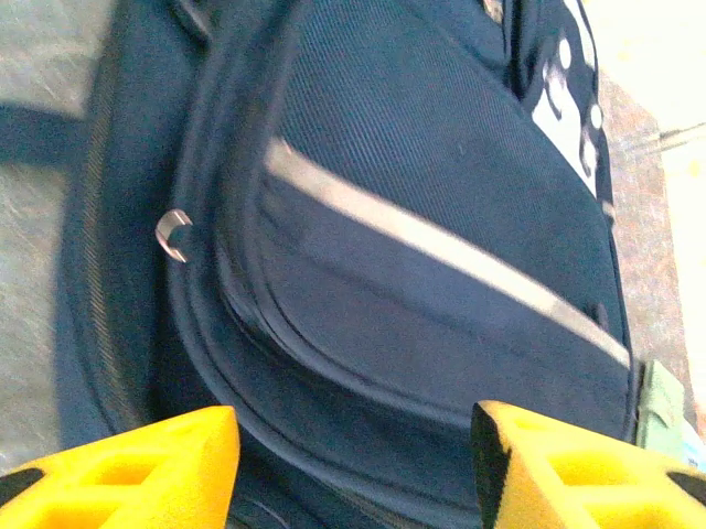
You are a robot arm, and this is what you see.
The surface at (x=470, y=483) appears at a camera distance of 0.160 metres.
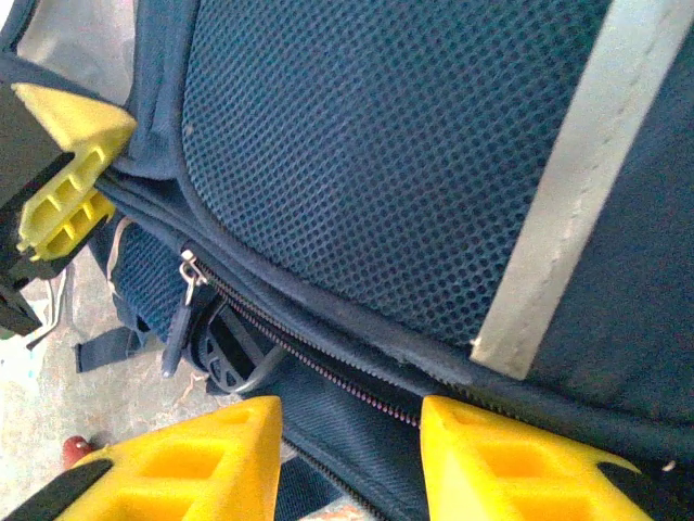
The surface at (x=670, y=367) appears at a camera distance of 0.074 metres.
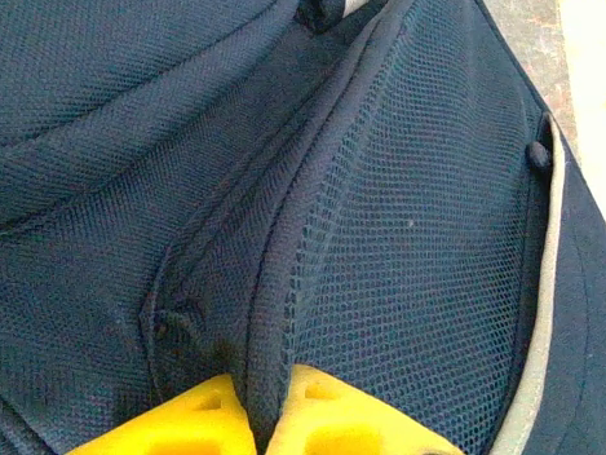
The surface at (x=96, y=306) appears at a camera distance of 0.100 metres.
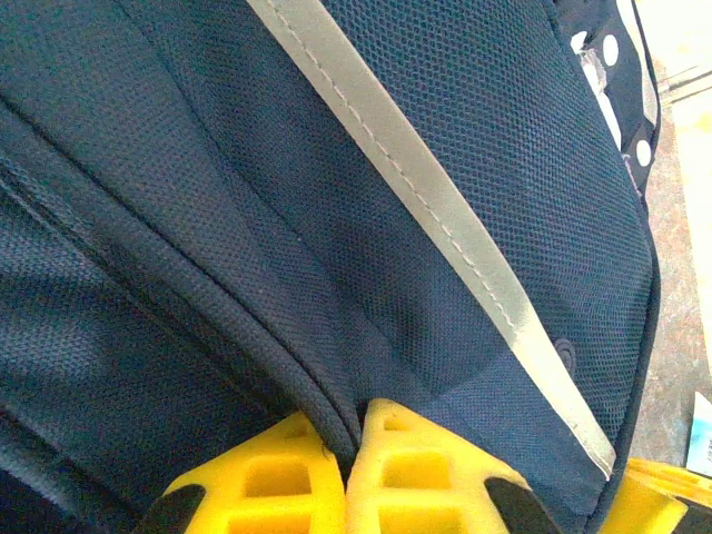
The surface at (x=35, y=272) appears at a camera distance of 0.067 metres.
